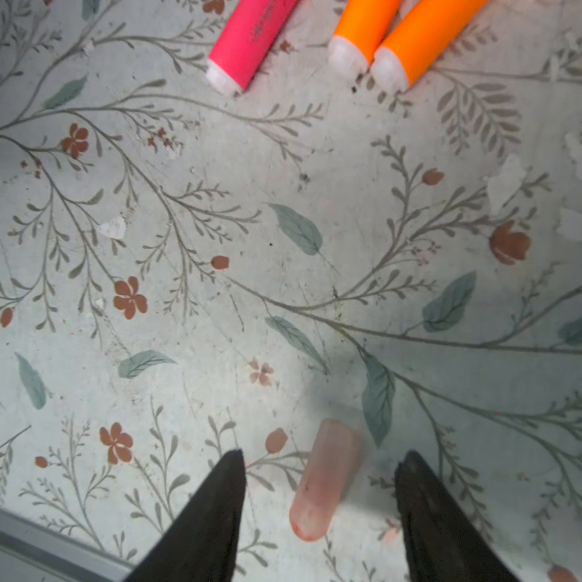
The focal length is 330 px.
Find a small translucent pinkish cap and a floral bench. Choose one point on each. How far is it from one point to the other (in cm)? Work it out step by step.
Small translucent pinkish cap: pixel (325, 479), depth ≈ 12.2 cm
Floral bench: pixel (176, 227), depth ≈ 13.9 cm
Gap across the image ≈ 11.1 cm
Depth gap = 13.9 - 12.2 = 1.7 cm
Straight-line distance = sqrt(gap across the image^2 + depth gap^2) = sqrt(11.1^2 + 1.7^2) = 11.2 cm
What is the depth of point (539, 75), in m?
0.103
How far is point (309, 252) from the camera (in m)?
0.124
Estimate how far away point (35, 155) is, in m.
0.159
